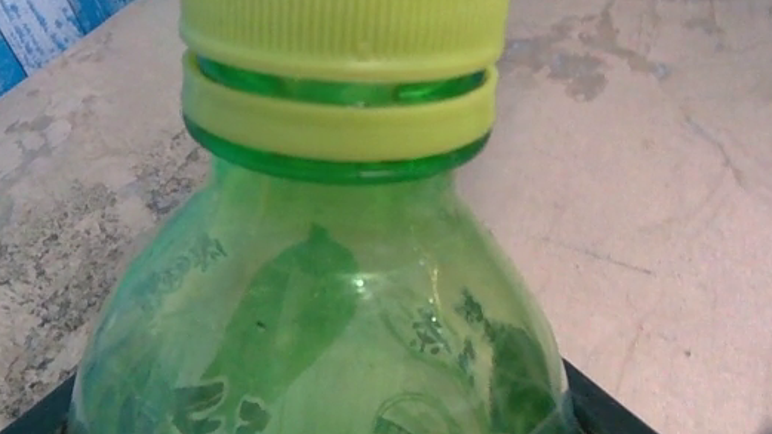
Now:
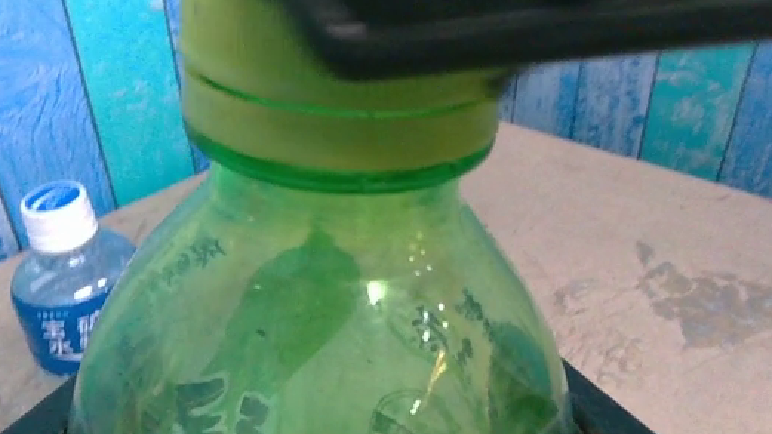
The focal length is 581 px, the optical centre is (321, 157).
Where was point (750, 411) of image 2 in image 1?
[502, 138]
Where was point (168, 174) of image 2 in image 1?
out of view
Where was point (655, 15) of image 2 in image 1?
moved
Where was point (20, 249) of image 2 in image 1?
out of view
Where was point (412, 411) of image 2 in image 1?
moved
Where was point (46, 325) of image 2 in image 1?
out of view
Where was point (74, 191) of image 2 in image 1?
out of view
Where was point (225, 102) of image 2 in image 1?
moved
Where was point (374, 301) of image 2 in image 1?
moved
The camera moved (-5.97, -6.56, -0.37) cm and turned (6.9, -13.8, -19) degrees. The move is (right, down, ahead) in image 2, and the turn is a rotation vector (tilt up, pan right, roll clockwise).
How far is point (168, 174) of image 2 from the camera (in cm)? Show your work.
Match in image 1: out of view, so can't triangulate
Depth ≈ 61.4 cm
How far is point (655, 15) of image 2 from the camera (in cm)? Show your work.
Match in image 1: it moved, so can't triangulate
Depth ≈ 2.9 cm
